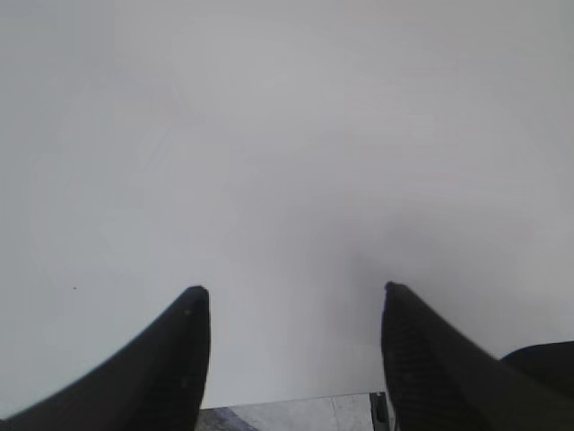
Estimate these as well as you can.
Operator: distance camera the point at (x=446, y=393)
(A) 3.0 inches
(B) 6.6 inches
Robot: (A)
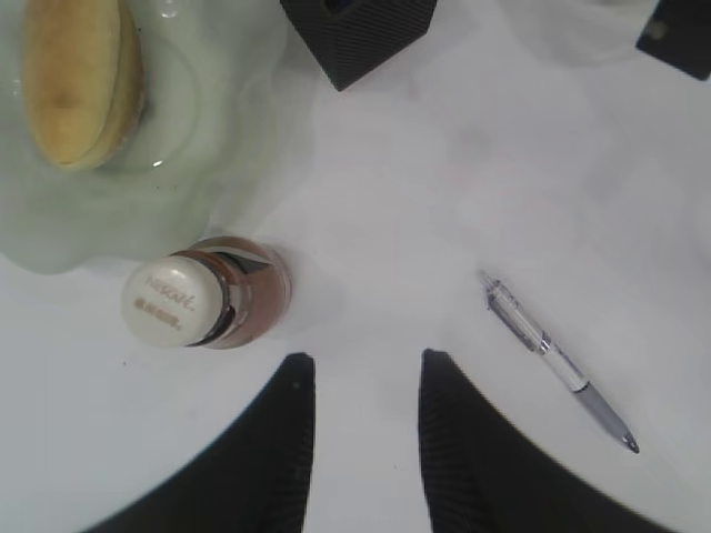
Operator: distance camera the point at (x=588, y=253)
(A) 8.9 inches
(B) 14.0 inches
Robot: (B)
